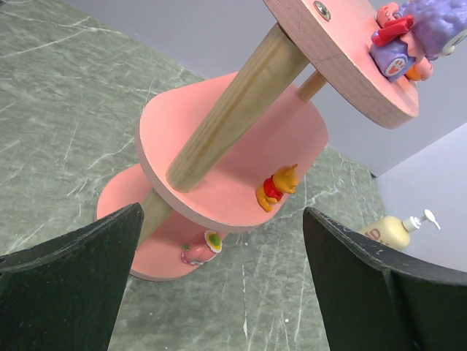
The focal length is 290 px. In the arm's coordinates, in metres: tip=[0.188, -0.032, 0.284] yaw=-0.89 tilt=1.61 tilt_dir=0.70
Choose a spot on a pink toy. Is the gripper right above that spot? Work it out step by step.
Pink toy: at (205, 245)
Where the gripper would land: (90, 327)
Offset right in the picture ~ 0.091 m
Offset up in the picture ~ 0.093 m
Picture right, in the arm's axes = (cos(yaw), sin(yaw)) = (cos(-0.89), sin(-0.89)) = (0.629, -0.777)
Picture up, in the arm's axes = (-sin(yaw), cos(yaw)) = (0.777, 0.629)
Move = offset right * picture right + offset up * picture up = 0.091 * (0.629, -0.777) + 0.093 * (0.777, 0.629) = (0.130, -0.012) m
Target = tip + move = (0.188, -0.032) + (0.130, -0.012) = (0.318, -0.044) m
Length of the move = sqrt(0.130**2 + (-0.012)**2) = 0.131 m
Lined up (within 0.02 m)? 0.131 >= 0.02, so no
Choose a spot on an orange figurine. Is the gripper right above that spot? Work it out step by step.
Orange figurine: at (284, 180)
Where the gripper would land: (90, 327)
Offset right in the picture ~ 0.095 m
Offset up in the picture ~ 0.098 m
Picture right, in the arm's axes = (cos(yaw), sin(yaw)) = (cos(-0.89), sin(-0.89)) = (0.629, -0.777)
Picture up, in the arm's axes = (-sin(yaw), cos(yaw)) = (0.777, 0.629)
Move = offset right * picture right + offset up * picture up = 0.095 * (0.629, -0.777) + 0.098 * (0.777, 0.629) = (0.136, -0.012) m
Target = tip + move = (0.188, -0.032) + (0.136, -0.012) = (0.324, -0.044) m
Length of the move = sqrt(0.136**2 + (-0.012)**2) = 0.137 m
Lined up (within 0.02 m)? 0.137 >= 0.02, so no
